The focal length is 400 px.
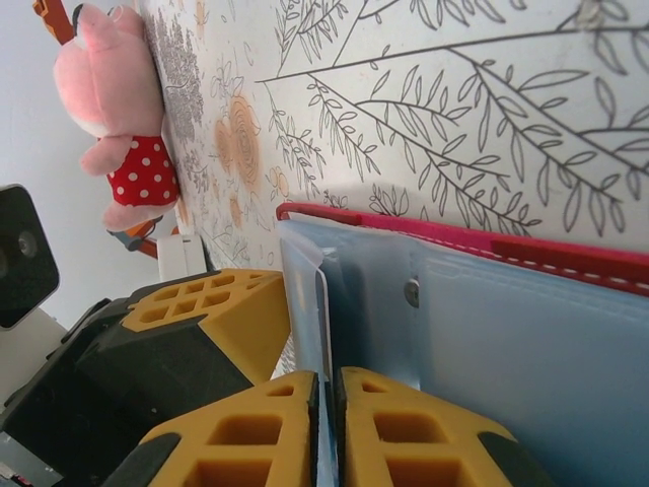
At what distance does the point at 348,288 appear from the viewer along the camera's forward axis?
0.342 ft

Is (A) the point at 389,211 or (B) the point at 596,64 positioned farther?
(A) the point at 389,211

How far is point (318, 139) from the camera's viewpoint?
0.403 feet

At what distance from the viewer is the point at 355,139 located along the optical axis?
10.5 centimetres

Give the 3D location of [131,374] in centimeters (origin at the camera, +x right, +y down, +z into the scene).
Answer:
(-6.5, 4.4, 13.3)

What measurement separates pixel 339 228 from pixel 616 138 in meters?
0.069

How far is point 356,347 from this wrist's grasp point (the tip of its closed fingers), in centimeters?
1.6

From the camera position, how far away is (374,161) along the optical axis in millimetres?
99

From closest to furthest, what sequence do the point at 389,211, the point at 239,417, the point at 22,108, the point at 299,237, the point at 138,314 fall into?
the point at 239,417 < the point at 389,211 < the point at 299,237 < the point at 138,314 < the point at 22,108

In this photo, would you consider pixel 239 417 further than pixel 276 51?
No

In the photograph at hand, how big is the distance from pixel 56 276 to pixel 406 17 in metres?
0.161

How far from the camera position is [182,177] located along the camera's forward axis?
1.317 ft

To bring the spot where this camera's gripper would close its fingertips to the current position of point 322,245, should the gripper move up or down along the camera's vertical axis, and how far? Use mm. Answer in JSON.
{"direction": "up", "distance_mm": 33}

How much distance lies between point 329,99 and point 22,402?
0.411 ft

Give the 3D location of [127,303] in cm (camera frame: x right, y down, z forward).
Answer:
(-8.1, 2.5, 16.3)

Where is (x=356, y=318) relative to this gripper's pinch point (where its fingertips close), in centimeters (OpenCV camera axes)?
(0.7, -1.5, 1.0)

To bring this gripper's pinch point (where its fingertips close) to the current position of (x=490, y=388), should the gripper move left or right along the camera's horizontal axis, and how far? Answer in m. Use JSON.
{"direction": "right", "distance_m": 0.028}

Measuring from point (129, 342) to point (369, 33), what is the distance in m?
0.115

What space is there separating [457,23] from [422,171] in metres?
0.028

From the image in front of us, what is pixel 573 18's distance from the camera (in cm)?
5.2

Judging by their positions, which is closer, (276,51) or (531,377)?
(531,377)

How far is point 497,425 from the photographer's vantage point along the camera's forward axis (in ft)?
0.216

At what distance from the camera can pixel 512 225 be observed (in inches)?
2.66

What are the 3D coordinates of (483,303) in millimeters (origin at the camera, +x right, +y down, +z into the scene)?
(26, 10, 66)

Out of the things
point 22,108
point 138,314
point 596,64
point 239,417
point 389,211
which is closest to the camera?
point 596,64

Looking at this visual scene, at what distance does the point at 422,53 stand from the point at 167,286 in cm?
14.2

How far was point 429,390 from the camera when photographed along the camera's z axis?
0.271ft
